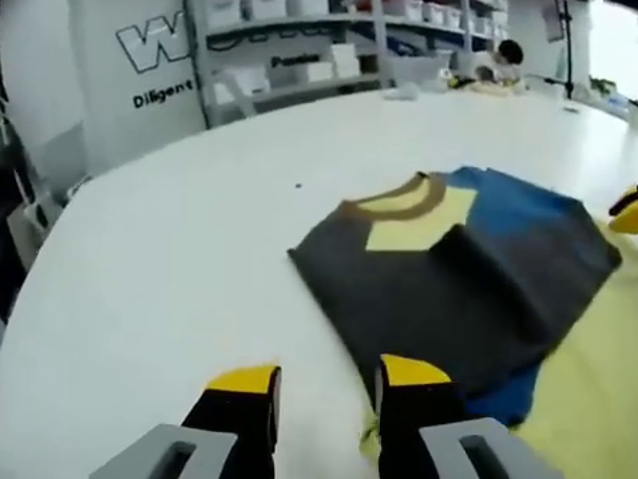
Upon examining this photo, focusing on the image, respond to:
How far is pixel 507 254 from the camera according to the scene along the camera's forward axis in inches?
8.26

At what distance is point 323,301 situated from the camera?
205 mm

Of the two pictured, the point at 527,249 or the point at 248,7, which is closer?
the point at 527,249

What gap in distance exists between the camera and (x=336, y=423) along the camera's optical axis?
13.4 cm

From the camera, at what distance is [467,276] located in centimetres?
19.8

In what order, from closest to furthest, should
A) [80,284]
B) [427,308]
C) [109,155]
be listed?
[427,308] < [80,284] < [109,155]

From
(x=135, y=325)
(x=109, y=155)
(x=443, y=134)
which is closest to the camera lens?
(x=135, y=325)

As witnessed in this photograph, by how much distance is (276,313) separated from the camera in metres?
0.206

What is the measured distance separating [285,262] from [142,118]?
7.856ft

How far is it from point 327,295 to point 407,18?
9.903 feet

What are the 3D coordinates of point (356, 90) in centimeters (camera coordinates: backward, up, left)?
(-260.2, 151.7, -38.1)

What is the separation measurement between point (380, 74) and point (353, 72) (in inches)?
9.26

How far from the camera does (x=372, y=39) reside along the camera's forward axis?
2556 mm

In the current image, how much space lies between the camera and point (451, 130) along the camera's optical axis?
518 mm

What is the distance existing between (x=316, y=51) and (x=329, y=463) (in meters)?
3.035

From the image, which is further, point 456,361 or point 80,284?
point 80,284

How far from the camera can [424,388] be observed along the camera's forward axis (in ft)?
0.261

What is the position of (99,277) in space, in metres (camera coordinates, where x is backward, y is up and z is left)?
(-0.267, -0.048, 0.265)

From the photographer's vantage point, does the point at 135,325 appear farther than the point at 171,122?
No

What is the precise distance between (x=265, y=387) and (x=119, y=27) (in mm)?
2680

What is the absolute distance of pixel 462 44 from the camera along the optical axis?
9.396 ft

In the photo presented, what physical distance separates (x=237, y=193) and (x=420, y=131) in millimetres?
383

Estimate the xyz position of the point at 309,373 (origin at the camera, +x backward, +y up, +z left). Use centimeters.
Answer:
(-16.3, -8.4, 0.6)
